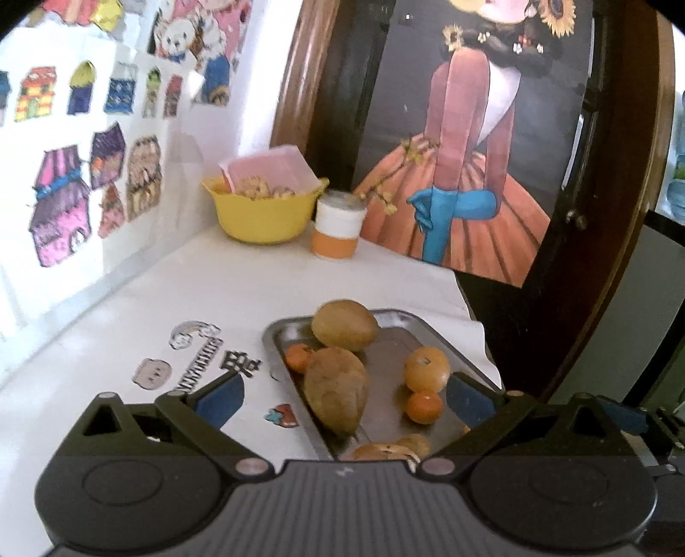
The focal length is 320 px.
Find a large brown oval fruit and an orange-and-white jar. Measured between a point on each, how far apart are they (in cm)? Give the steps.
Large brown oval fruit: pixel (341, 324), depth ≈ 31.1 cm
Orange-and-white jar: pixel (341, 211), depth ≈ 49.0 cm
Offset in the image plane ≈ 16.1 cm
Depth offset = 49.0 - 31.1 = 17.9 cm
Distance = √(offset in the image plane² + depth offset²) = √(16.1² + 17.9²) = 24.1 cm
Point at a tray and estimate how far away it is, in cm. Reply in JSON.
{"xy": [403, 331], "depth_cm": 38.8}
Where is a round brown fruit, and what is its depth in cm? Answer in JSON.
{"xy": [427, 366], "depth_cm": 28.4}
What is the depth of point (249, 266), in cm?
45.9
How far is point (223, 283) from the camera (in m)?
0.402
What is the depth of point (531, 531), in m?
0.036
